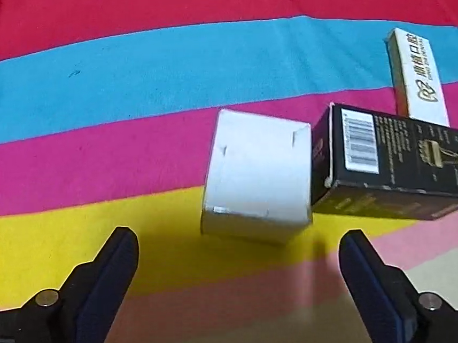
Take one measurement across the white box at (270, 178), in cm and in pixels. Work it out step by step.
True size: about 3.8 cm
Edge pixels: (208, 170), (310, 183)
Size in pixels = sqrt((310 - 208)^2 + (183 - 170)^2) = 103 px
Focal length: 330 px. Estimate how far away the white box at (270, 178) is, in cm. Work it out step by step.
Depth = focal length * true size / size in pixels = 330 * 3.8 / 103 = 12.2 cm
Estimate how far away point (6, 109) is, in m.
0.152
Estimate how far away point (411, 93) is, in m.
0.173
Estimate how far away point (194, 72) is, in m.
0.179
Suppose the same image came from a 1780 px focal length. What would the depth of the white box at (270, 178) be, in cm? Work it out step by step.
Depth = focal length * true size / size in pixels = 1780 * 3.8 / 103 = 65.7 cm
